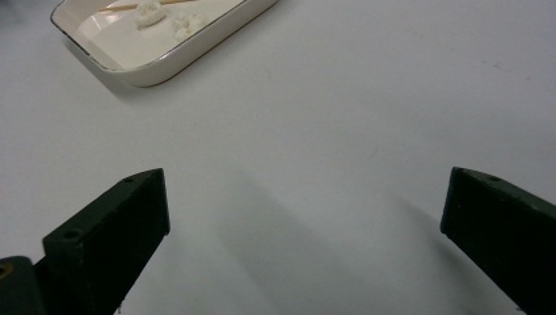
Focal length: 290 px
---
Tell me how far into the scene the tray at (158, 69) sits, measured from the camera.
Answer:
approximately 0.167 m
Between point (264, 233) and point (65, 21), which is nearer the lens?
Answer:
point (264, 233)
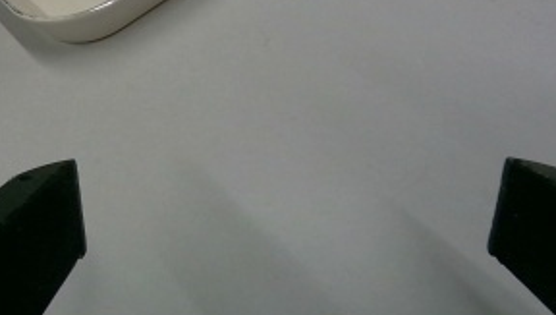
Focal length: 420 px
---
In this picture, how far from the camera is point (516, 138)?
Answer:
approximately 0.134 m
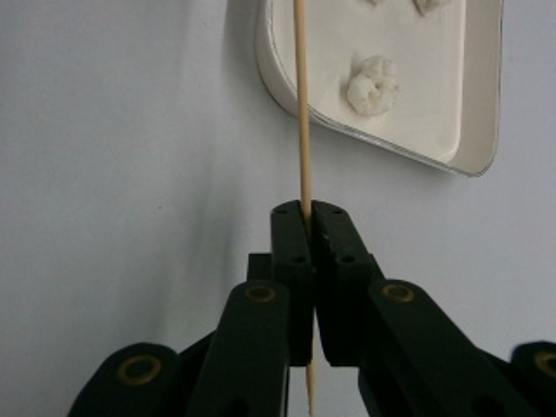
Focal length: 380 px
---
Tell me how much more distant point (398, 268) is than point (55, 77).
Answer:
approximately 0.082 m
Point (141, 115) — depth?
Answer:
approximately 0.108 m
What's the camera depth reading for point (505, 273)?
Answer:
approximately 0.241 m
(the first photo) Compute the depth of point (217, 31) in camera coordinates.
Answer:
approximately 0.180 m
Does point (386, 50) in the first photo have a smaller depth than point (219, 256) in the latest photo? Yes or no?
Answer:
no
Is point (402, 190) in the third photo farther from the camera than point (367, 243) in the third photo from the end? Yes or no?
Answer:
yes
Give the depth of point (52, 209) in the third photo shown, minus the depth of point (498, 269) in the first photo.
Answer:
0.026 m
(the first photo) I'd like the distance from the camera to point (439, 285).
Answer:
approximately 0.093 m
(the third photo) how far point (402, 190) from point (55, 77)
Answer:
approximately 0.147 m
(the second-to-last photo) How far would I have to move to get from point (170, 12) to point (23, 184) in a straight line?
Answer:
approximately 0.123 m
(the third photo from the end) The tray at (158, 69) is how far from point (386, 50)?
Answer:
approximately 0.133 m
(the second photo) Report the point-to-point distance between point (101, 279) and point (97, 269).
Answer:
approximately 0.003 m
